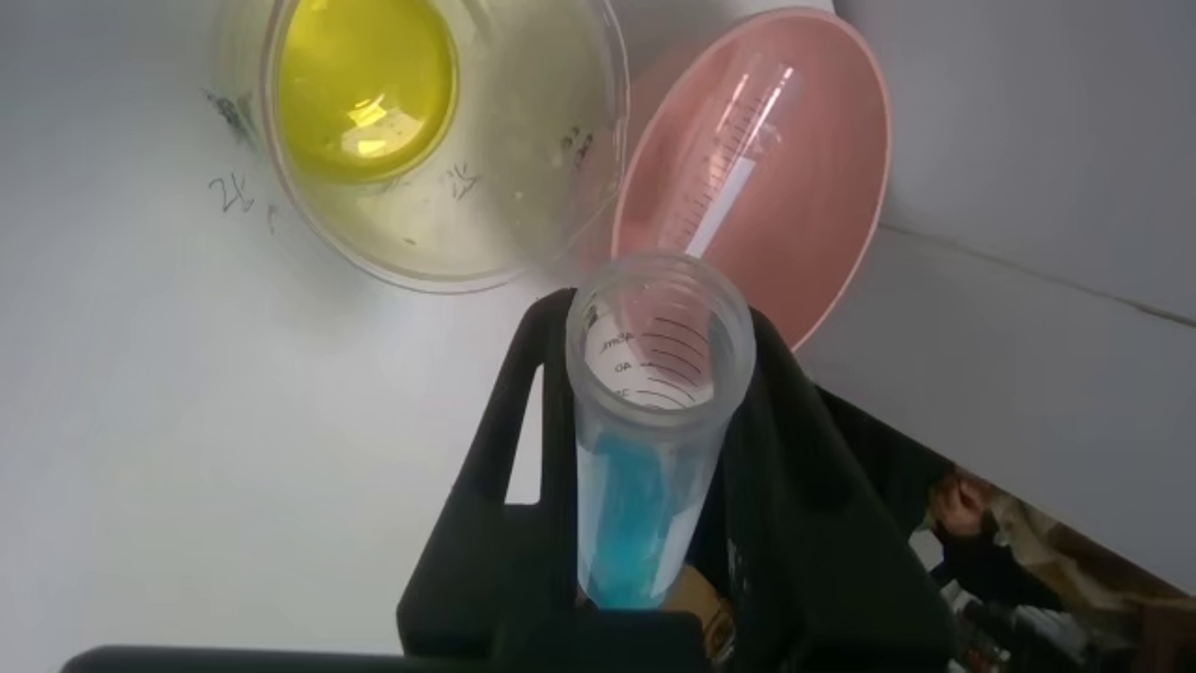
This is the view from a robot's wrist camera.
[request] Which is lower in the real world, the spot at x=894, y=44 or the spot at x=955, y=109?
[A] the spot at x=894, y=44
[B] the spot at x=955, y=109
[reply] [A] the spot at x=894, y=44
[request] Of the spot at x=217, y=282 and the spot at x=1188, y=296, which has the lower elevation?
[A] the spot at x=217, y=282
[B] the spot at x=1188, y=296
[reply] [A] the spot at x=217, y=282
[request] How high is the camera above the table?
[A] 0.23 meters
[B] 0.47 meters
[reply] [A] 0.23 meters
